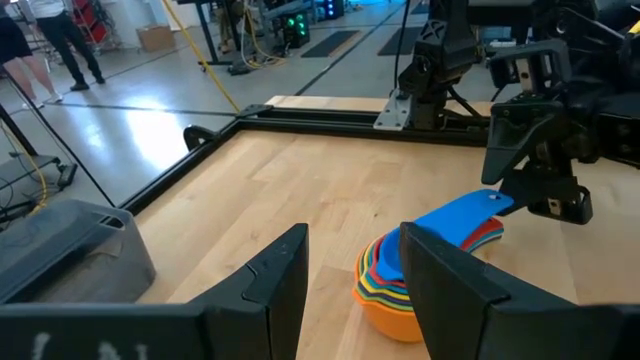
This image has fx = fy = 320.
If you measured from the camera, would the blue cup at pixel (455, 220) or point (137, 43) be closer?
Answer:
the blue cup at pixel (455, 220)
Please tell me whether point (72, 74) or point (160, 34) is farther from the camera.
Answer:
point (160, 34)
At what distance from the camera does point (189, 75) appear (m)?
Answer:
around 4.39 meters
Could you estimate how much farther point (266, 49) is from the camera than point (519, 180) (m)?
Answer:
around 4.38 meters
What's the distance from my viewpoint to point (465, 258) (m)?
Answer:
around 0.08 meters
